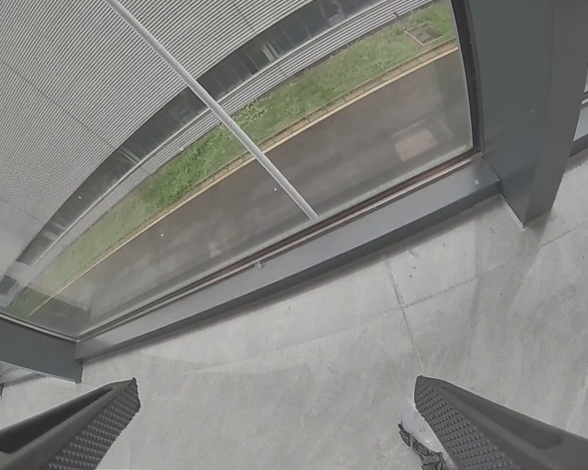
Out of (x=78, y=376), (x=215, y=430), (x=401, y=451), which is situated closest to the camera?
(x=401, y=451)

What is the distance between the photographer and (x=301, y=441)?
475 millimetres

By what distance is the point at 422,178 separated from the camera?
21.14 inches

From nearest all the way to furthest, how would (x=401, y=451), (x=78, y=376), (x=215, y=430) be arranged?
(x=401, y=451), (x=215, y=430), (x=78, y=376)

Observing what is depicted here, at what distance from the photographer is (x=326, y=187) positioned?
54.5 centimetres

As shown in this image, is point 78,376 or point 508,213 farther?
point 78,376

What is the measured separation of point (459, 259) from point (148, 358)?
852 millimetres

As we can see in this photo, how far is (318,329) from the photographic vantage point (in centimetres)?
56.6

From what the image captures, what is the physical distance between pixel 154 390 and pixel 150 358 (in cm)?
10.0

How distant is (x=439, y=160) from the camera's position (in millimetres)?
520

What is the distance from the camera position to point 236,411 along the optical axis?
56.5 centimetres

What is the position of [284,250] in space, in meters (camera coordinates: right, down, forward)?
(-0.020, 0.034, 0.638)

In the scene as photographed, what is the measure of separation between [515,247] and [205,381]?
27.83 inches

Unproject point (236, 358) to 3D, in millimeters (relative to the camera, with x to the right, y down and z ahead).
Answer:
(-128, 281, 627)

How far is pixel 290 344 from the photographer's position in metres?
0.58

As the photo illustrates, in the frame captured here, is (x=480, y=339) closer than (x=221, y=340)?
Yes

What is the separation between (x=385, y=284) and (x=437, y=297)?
0.10 meters

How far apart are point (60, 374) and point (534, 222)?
1.39 m

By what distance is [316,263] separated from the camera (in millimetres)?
584

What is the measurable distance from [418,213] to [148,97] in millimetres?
479

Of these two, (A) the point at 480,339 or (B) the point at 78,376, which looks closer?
(A) the point at 480,339

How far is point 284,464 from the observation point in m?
0.47

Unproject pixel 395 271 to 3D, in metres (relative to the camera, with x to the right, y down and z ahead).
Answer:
(0.192, 0.068, 0.540)
